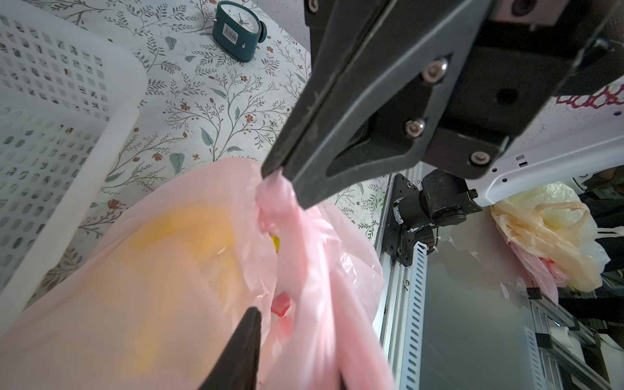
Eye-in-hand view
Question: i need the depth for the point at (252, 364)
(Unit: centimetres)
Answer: 7.8 cm

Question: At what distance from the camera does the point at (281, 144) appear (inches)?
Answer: 2.8 in

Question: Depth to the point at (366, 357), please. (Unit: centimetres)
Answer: 6.3 cm

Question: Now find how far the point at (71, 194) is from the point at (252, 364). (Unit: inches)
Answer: 7.3 in

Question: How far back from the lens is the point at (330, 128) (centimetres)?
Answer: 6.7 cm

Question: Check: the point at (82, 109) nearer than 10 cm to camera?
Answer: no

